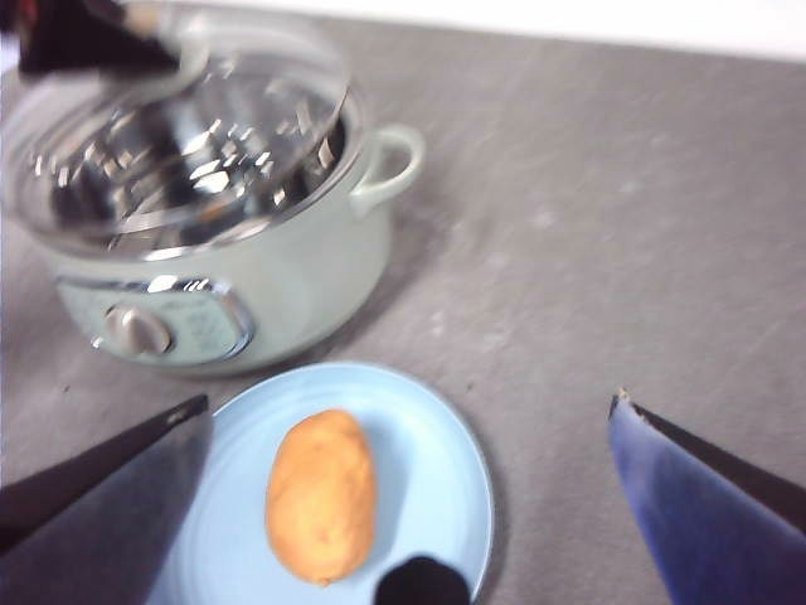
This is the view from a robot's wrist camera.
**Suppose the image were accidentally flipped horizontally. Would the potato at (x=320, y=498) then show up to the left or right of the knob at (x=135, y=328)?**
Left.

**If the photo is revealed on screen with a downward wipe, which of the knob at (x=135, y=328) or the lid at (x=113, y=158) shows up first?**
The lid.

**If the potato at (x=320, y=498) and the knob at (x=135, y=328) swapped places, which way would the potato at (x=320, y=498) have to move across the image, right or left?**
Left.

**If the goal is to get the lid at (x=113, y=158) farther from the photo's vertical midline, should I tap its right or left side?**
Right.

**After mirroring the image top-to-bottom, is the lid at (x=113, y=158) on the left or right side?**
Left.

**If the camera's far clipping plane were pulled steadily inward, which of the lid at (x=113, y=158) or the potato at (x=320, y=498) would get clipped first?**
The lid.

